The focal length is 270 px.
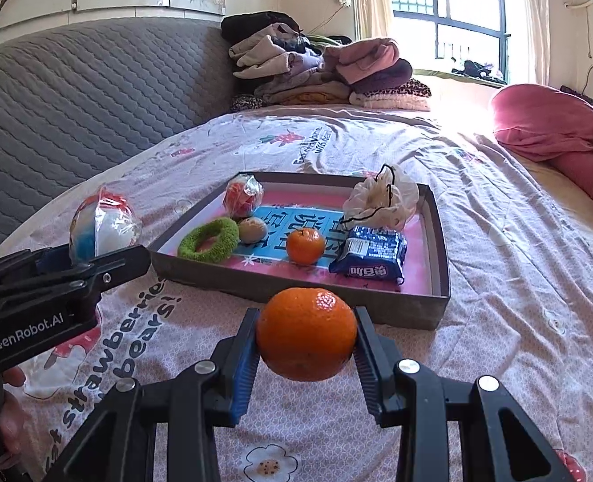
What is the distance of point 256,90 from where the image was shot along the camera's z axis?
4.177 ft

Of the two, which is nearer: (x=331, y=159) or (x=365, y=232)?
(x=365, y=232)

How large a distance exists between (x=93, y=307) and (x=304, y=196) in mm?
348

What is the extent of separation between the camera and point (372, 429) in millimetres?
137

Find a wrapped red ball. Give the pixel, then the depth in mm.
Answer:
(242, 197), 341 mm

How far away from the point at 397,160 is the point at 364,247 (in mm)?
334

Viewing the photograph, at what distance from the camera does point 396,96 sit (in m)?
1.051

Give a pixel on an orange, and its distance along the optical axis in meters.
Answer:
(305, 339), 0.092 meters

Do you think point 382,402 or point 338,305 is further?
point 338,305

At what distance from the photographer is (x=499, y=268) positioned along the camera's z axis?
0.791 feet

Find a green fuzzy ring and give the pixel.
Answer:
(208,240)

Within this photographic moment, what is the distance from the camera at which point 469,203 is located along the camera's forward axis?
0.363 m

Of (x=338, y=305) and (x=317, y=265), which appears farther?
(x=317, y=265)

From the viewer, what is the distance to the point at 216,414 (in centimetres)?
6.3

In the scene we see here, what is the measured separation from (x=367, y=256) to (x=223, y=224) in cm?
15.8

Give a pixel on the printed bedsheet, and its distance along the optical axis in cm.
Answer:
[510, 289], 21.0 cm

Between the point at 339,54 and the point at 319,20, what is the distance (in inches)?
65.80

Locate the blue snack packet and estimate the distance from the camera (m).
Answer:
(370,259), 0.236 m

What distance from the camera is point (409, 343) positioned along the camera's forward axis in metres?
0.191

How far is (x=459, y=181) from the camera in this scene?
1.385 ft

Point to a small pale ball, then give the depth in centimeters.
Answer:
(252,228), 30.1 centimeters

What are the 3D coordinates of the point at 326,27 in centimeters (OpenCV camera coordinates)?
(27.3, -212.4, 209.1)

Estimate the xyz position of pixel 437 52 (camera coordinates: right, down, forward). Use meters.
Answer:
(1.658, -2.273, 2.360)
